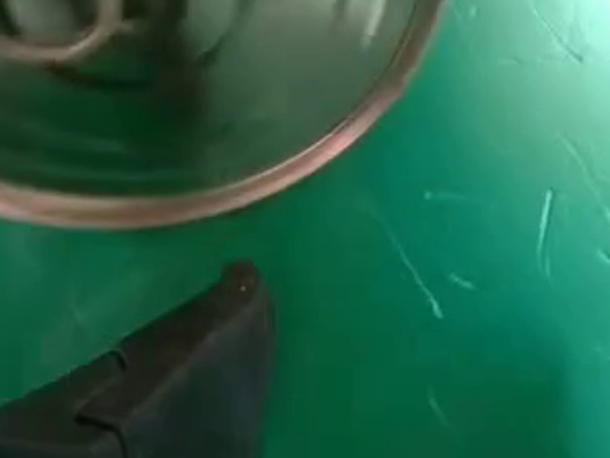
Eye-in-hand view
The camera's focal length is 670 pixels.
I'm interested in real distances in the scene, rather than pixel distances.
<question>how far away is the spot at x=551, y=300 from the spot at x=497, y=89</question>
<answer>It's about 5.3 centimetres.</answer>
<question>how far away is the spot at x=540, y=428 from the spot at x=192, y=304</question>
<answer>It's about 6.3 centimetres.</answer>
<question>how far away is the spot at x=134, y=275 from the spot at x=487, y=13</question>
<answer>It's about 10.6 centimetres.</answer>
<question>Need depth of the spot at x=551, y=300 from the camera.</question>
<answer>Somewhere near 12.3 centimetres.</answer>
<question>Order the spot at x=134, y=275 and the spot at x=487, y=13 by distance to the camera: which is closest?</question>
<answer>The closer one is the spot at x=134, y=275.</answer>
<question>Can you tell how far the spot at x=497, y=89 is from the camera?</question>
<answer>Estimated at 15.0 centimetres.</answer>
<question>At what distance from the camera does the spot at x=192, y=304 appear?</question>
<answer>It's roughly 9.1 centimetres from the lens.</answer>
